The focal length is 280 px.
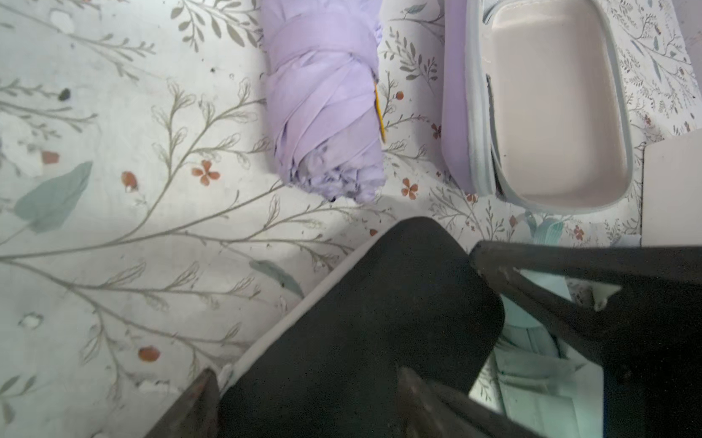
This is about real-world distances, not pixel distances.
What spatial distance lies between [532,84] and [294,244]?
24.0cm

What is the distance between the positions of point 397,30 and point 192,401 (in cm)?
22.8

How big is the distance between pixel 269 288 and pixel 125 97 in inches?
4.14

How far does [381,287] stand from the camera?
0.15 metres

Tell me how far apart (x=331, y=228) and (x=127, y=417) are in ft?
0.38

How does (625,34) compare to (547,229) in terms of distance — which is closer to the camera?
(547,229)

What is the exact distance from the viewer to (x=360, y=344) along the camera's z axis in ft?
0.43

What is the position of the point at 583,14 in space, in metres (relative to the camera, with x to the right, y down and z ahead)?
(0.185, -0.155, 0.259)

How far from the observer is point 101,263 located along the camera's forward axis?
102 millimetres

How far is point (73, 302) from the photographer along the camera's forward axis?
9.5 cm

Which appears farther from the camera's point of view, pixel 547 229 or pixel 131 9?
pixel 547 229

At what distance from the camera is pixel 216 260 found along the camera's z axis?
0.403ft

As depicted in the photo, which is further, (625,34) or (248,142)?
(625,34)

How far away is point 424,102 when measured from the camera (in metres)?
0.20

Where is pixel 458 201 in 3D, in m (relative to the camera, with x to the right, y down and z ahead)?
(0.071, -0.011, 0.204)

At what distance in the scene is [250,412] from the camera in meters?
0.11

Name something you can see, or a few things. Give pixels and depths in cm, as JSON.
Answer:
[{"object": "black oblong hard-shell case", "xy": [367, 305], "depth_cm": 14.1}]

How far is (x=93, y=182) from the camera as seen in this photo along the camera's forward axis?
10.5cm
